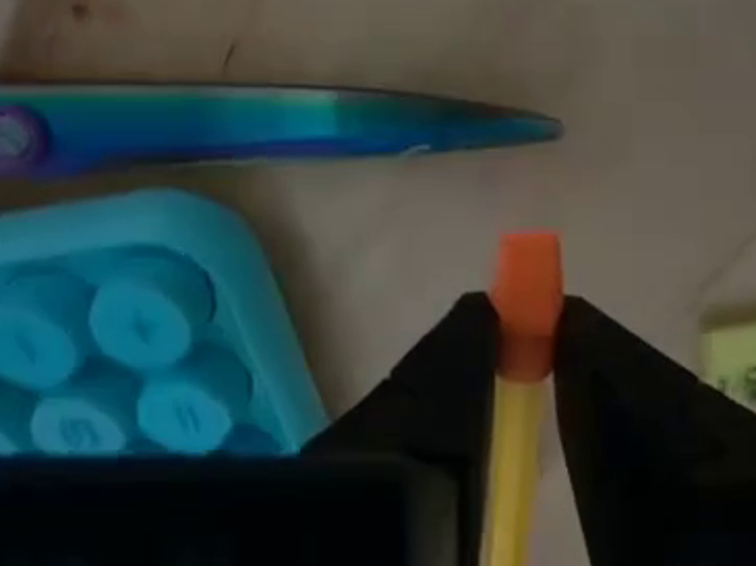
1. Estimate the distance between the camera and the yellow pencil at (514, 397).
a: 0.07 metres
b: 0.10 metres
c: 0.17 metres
b
